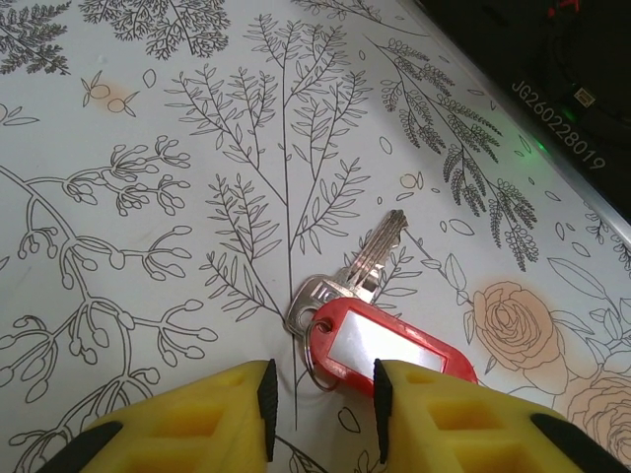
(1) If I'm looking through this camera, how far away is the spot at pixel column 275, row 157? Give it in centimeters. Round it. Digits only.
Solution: 13
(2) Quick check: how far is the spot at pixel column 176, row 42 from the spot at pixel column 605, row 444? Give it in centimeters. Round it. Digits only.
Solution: 19
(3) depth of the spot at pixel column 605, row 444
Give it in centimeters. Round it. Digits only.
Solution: 10
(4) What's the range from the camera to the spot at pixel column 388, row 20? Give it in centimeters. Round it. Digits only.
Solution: 17
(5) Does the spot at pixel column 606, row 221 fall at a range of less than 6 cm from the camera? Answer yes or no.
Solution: no
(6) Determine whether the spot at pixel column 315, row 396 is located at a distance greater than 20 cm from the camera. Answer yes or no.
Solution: no
